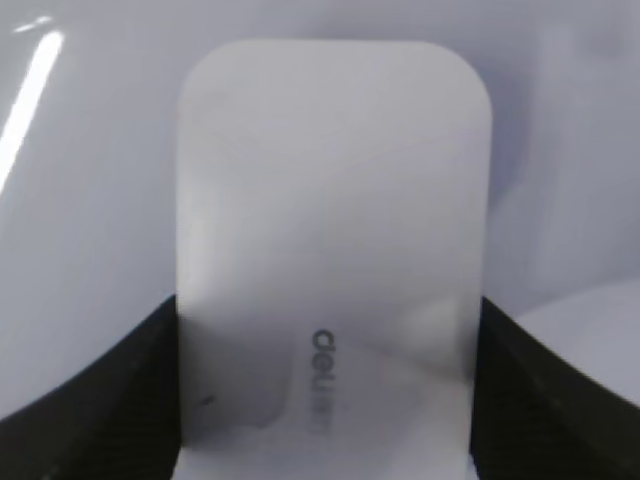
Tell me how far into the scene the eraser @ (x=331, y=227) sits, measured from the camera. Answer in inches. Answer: 3.8 inches
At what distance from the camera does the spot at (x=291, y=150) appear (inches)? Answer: 3.7 inches
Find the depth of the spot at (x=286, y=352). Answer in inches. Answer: 4.0 inches
